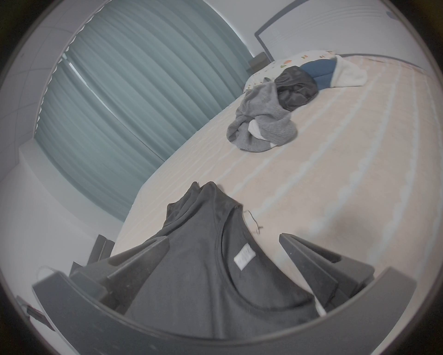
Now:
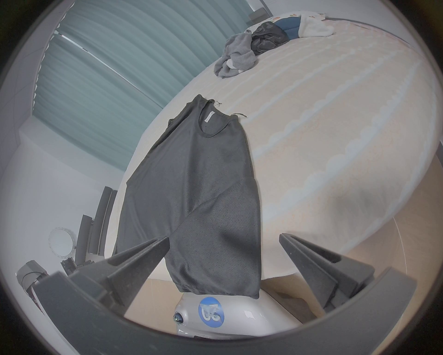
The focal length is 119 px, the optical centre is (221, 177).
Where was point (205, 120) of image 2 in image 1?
[238, 264]
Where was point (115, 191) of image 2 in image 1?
[110, 242]
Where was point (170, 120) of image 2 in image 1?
[171, 205]
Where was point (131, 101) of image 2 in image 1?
[131, 151]
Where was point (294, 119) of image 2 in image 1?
out of view
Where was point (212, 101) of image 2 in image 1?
[242, 210]
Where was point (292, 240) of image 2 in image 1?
on the gripper
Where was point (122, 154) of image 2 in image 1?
[120, 202]
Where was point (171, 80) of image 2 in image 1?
[173, 132]
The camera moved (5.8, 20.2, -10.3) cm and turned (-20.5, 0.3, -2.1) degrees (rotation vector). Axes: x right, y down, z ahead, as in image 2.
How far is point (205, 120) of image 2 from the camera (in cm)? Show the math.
In image 1: (238, 264)
Lens distortion: too large to triangulate
Estimated depth ≈ 27.6 cm
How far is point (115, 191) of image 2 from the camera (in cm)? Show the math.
In image 1: (110, 242)
Lens distortion: too large to triangulate
Estimated depth ≈ 177.8 cm
